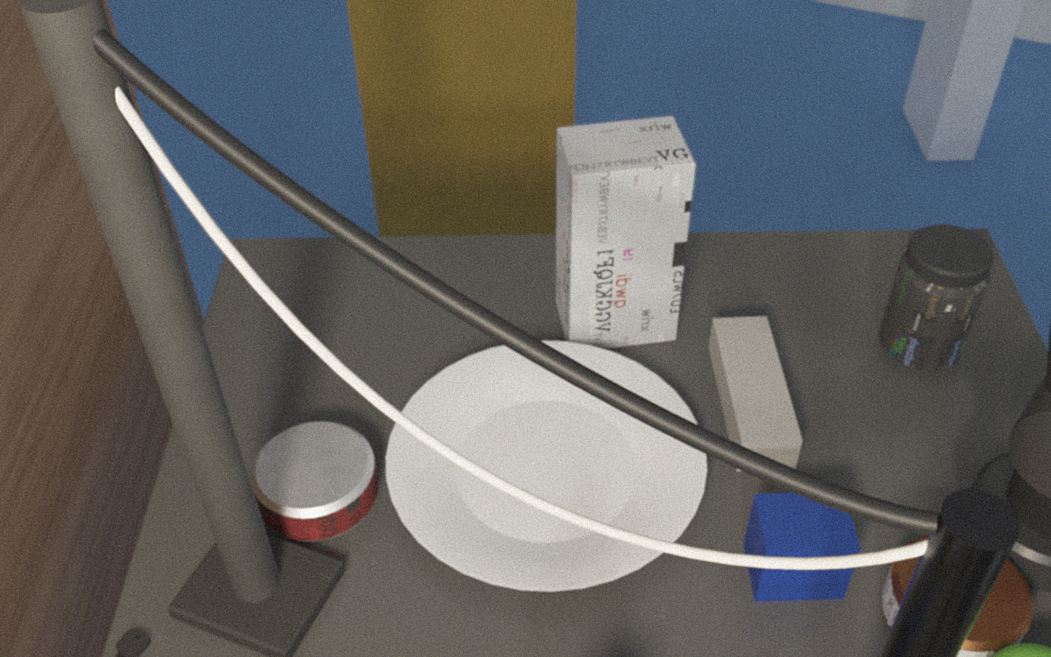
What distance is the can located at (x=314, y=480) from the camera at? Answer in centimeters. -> 74.0 centimeters
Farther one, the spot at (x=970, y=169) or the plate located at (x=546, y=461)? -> The spot at (x=970, y=169)
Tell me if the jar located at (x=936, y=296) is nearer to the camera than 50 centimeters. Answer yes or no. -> No
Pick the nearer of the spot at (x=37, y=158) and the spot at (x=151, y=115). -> The spot at (x=37, y=158)
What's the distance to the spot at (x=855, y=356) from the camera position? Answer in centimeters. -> 86.6 centimeters
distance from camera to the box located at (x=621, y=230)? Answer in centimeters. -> 79.3 centimeters
